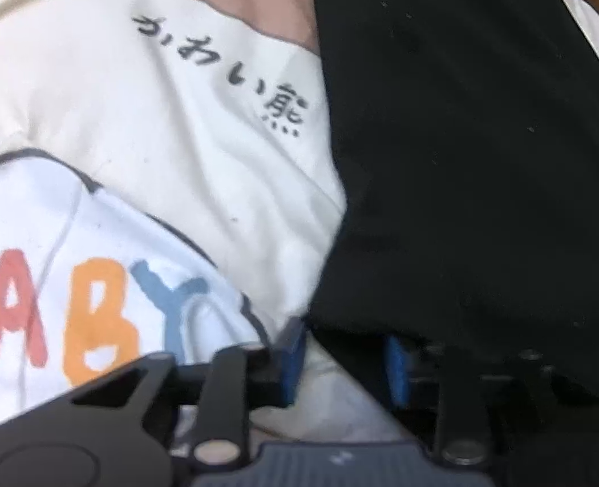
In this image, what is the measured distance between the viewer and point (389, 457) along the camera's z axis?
0.06 meters

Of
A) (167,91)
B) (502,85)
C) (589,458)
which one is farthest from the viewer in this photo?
(502,85)

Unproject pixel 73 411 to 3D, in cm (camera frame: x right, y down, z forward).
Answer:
(-4.4, 3.3, 6.9)

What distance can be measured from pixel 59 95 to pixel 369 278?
0.15 meters

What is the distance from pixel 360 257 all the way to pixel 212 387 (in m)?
0.09

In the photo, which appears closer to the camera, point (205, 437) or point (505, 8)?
point (205, 437)

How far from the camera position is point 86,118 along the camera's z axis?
0.503ft

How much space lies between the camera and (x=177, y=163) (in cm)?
15.9

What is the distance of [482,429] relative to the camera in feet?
0.20

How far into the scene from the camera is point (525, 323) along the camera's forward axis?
0.16 m

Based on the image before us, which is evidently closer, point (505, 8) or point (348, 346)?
point (348, 346)

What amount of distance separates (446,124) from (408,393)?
0.433ft

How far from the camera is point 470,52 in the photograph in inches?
8.43

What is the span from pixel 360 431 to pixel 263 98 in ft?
0.48

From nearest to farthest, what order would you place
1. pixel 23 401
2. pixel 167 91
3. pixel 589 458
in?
1. pixel 589 458
2. pixel 23 401
3. pixel 167 91

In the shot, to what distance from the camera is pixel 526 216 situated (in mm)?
179

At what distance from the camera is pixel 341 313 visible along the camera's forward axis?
0.476ft

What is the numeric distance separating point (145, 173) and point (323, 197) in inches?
2.87

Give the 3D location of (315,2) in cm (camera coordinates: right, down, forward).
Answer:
(0.6, -13.0, 20.3)

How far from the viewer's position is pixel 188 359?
0.441 feet

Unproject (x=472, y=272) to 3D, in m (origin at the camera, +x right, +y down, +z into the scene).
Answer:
(0.070, 0.013, 0.162)

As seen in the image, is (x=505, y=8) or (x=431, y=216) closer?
(x=431, y=216)

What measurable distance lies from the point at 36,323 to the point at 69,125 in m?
0.08
